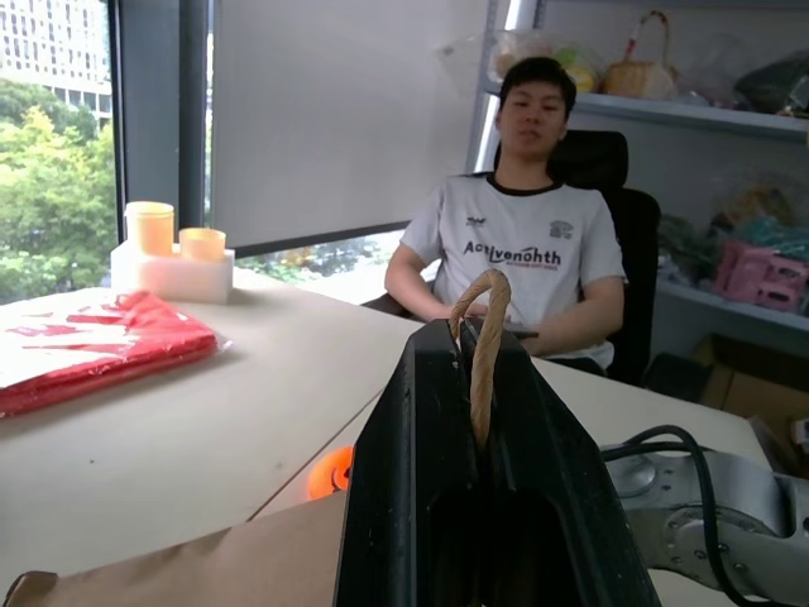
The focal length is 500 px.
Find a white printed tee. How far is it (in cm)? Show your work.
Pixel: (549, 239)
Edge pixels: (404, 234), (622, 267)
Apparent size = √((622 - 404)² + (267 - 234)²) = 220 px
True size ≈ 48.3 cm
Distance = focal length × true size / apparent size = 500 × 48.3 / 220 = 109.8 cm
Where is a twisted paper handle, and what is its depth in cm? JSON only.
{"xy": [493, 278], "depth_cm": 7.5}
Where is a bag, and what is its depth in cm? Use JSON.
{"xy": [630, 79], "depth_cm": 133.0}
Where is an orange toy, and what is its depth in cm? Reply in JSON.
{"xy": [330, 474], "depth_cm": 37.3}
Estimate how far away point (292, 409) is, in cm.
46.9
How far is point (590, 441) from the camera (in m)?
0.065
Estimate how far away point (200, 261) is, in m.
0.660
